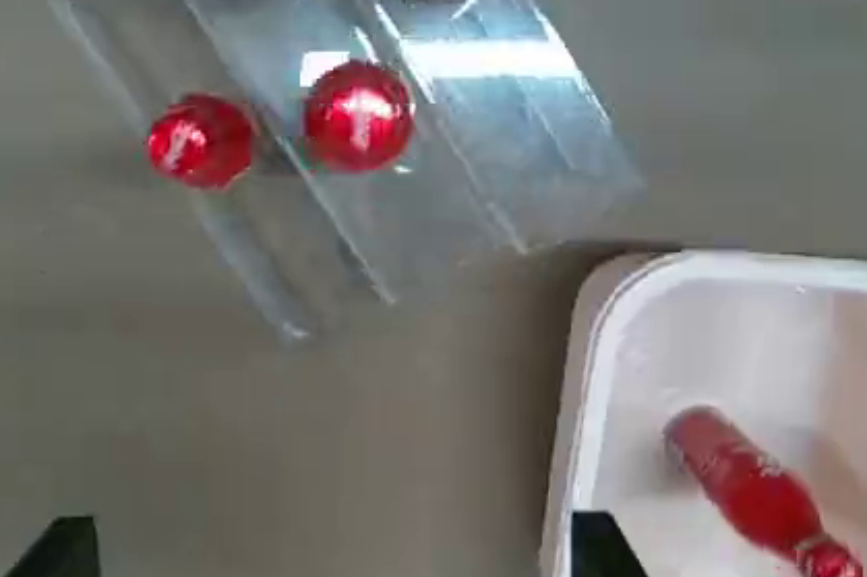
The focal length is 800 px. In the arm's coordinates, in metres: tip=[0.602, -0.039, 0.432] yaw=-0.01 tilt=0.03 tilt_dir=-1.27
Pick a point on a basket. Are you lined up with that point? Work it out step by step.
Basket: at (584, 383)
Spot straight below the gripper: (369, 227)
Error right in the picture ≈ 0.124 m
Error up in the picture ≈ -0.074 m
Picture right, in the arm's axes = (cos(yaw), sin(yaw)) = (cos(-0.01), sin(-0.01)) = (1.000, -0.010)
Picture up, in the arm's axes = (-sin(yaw), cos(yaw)) = (0.010, 1.000)
Move = error right × picture right + error up × picture up = 0.124 × (1.000, -0.010) + (-0.074) × (0.010, 1.000) = (0.123, -0.075) m
New position = tip + move = (0.602, -0.039) + (0.123, -0.075) = (0.725, -0.114) m
Distance to move = √(0.123² + (-0.075)²) = 0.144 m
Lined up (within 0.02 m)? 0.144 ≥ 0.02, so no
